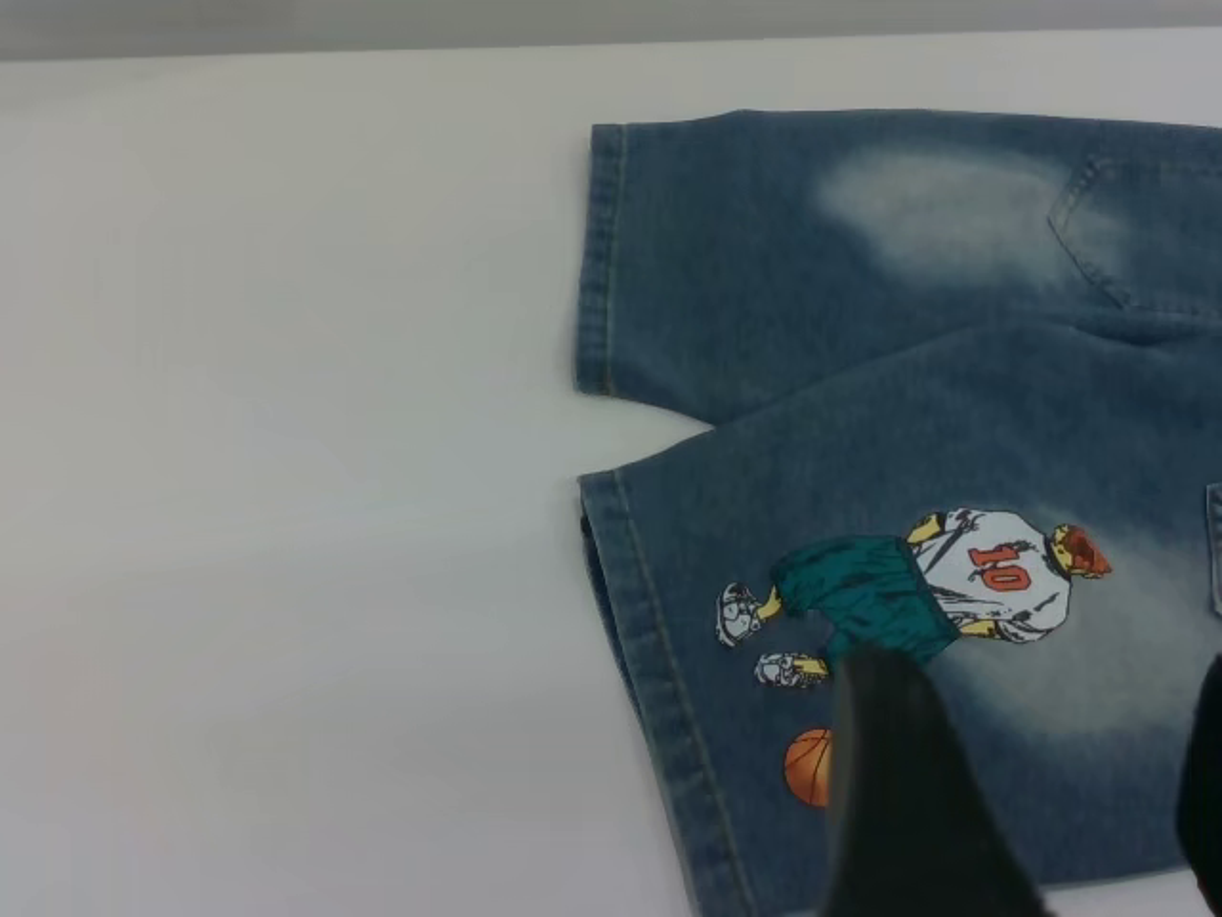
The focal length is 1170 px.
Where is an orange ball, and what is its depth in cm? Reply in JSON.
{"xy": [808, 759], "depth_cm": 44.1}
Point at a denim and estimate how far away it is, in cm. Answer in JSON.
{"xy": [940, 325], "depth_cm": 56.0}
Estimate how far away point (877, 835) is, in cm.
8.9
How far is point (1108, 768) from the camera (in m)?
0.440
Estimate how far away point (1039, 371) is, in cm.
53.4
